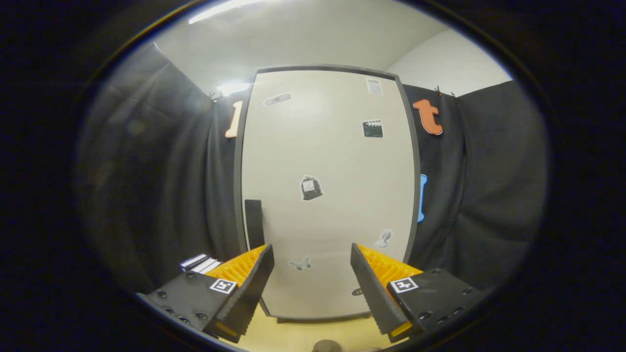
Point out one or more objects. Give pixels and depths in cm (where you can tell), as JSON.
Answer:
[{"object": "shoe cabinet door", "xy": [328, 195], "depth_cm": 29.4}, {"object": "dark vertical handle", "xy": [254, 223], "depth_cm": 26.3}, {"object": "light wooden floor", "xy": [294, 335]}]

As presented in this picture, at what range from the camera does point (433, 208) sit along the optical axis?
712 millimetres

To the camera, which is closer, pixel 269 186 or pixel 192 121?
pixel 269 186

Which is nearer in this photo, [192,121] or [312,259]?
[312,259]

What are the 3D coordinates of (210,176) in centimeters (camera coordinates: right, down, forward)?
(-64.8, -4.3, 82.2)

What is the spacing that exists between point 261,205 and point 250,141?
148 millimetres

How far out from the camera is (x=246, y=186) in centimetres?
29.2

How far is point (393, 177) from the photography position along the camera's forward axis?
0.295 meters

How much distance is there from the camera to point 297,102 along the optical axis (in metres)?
0.292

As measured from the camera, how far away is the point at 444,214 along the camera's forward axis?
70.3 cm

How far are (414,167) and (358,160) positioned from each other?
129mm

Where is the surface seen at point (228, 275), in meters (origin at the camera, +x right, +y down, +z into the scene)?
(-0.061, 0.073, 0.080)

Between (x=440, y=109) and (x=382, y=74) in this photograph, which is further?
(x=440, y=109)

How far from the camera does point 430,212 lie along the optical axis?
0.715 metres

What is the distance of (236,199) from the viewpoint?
0.960 ft

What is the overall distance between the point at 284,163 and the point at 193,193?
80.5 centimetres

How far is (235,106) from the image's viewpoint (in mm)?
889

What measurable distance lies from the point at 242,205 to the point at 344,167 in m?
0.215
